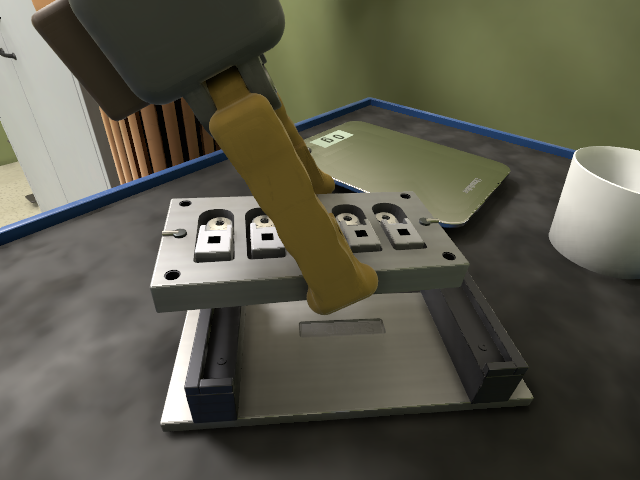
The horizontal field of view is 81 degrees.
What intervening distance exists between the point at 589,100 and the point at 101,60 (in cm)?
80.4

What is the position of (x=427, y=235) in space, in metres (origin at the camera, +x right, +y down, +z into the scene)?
(0.056, -0.002, 0.195)

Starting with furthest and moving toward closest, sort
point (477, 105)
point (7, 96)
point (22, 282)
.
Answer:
point (7, 96) → point (477, 105) → point (22, 282)

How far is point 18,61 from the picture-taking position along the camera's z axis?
3.744ft

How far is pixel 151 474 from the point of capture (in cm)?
16.9

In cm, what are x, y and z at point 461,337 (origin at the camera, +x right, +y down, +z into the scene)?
(7.7, 5.3, 20.5)

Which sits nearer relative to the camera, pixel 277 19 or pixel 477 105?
pixel 277 19

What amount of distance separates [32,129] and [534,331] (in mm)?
1675

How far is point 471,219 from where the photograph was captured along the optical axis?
1.183 ft

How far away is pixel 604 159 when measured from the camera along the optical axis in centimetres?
33.2

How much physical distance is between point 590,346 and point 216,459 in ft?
0.774

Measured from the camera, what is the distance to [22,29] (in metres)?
1.019

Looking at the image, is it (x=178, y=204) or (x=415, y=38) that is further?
(x=415, y=38)

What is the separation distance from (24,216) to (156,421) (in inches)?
91.44

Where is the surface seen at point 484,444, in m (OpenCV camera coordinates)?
(0.083, 0.103, 0.188)

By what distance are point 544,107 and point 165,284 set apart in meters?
0.797

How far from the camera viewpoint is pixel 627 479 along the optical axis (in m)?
0.178

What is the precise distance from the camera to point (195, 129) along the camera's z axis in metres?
0.729

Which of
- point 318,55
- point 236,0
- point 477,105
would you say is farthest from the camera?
point 318,55

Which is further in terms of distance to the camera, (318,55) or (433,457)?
(318,55)

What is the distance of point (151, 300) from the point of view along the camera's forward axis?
0.253 m

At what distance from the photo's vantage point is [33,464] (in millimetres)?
169

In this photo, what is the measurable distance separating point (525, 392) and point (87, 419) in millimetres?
229
